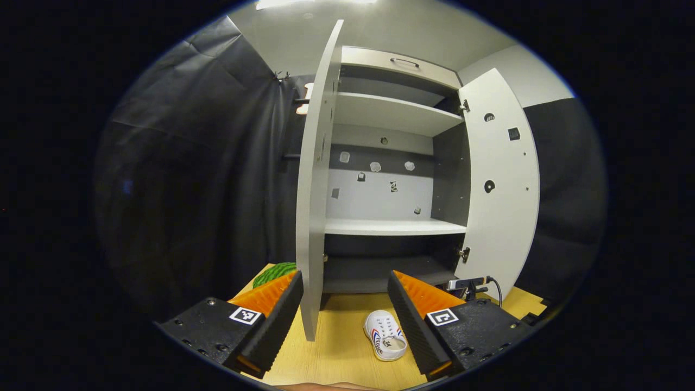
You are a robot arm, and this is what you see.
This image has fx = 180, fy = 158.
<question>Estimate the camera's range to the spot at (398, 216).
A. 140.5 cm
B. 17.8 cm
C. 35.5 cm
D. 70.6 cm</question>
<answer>D.</answer>
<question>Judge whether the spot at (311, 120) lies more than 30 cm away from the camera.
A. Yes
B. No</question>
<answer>B.</answer>
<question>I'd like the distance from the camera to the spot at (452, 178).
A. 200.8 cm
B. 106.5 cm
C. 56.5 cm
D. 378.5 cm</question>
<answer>C.</answer>
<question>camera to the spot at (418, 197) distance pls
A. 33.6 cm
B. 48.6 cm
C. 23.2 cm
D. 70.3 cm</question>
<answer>D.</answer>
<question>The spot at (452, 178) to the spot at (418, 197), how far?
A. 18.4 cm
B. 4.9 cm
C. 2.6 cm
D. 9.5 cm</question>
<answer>A.</answer>
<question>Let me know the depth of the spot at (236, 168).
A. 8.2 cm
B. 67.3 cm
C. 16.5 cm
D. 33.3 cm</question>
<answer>B.</answer>
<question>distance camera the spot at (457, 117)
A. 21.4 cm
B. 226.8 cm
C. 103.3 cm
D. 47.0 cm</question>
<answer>D.</answer>
